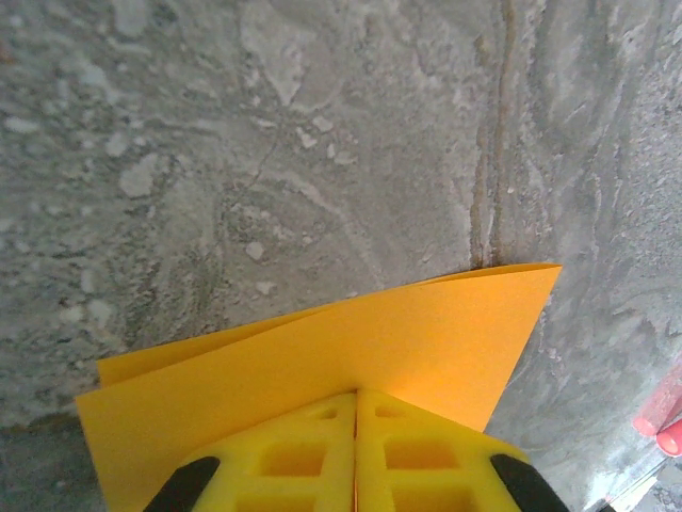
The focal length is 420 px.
In camera coordinates, the paper at <320, 352> has a depth of 76 millimetres.
Between pixel <616, 316> and pixel <596, 107>, the lens is nearest to pixel <596, 107>.
For pixel <559, 452> versus pixel <207, 381>, closer to the camera is pixel <207, 381>.
Seen from the camera, of pixel <563, 190> and pixel <353, 129> the further one is pixel <563, 190>.
